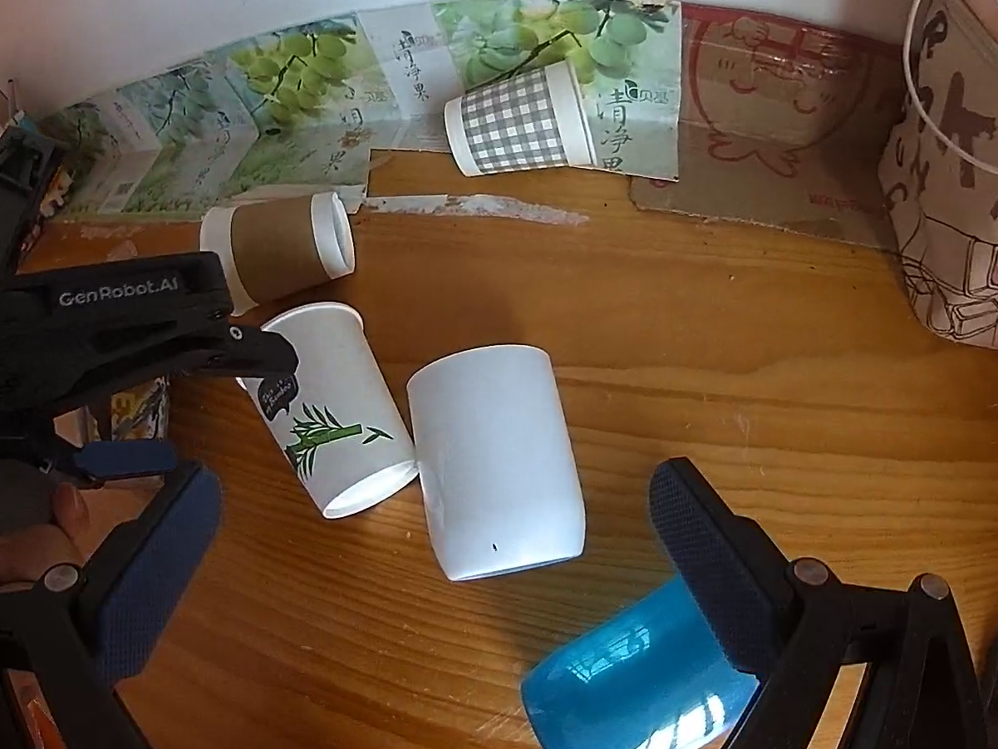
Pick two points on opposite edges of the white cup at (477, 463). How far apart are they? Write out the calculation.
True span ≈ 6.1 cm
Opposite edges: (421, 475), (570, 445)
Span in pixels = √((570 − 421)² + (475 − 445)²) = 152 px
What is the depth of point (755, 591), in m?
0.062
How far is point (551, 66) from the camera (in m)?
0.275
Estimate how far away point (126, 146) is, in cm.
51.7
